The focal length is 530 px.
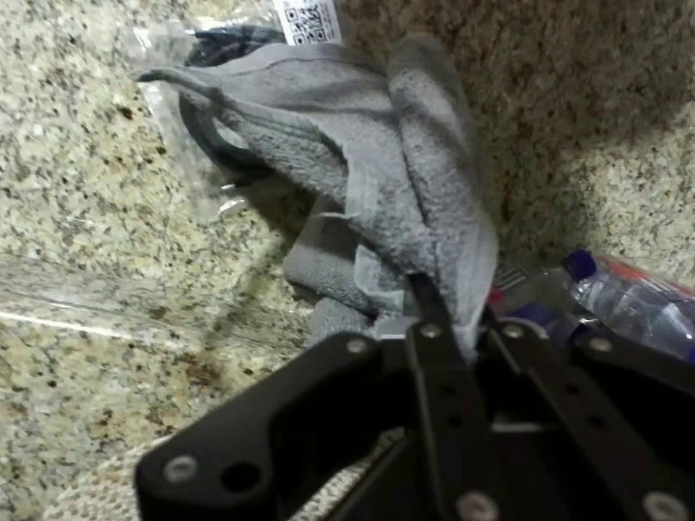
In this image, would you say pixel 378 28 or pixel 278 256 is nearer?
pixel 378 28

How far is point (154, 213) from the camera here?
503mm

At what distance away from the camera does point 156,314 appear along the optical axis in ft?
1.556

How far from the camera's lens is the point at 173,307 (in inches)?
19.60

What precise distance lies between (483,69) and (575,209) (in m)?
0.185

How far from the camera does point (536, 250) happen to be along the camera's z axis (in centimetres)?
58.0

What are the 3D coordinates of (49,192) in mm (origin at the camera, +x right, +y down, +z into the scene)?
(-270, -62, 482)

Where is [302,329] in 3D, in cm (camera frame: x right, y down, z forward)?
(-4.5, 7.0, 54.0)

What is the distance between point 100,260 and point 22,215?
7.7 cm

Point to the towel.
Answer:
[390,166]

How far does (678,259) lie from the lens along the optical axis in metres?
0.613

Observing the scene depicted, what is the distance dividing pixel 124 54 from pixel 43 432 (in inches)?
12.73

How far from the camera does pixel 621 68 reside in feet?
1.709

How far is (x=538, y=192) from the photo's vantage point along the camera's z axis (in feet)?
1.825

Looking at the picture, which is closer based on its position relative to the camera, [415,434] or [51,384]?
[415,434]

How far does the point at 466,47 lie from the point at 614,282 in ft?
0.897

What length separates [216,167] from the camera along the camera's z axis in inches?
19.17

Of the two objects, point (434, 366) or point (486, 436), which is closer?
point (486, 436)
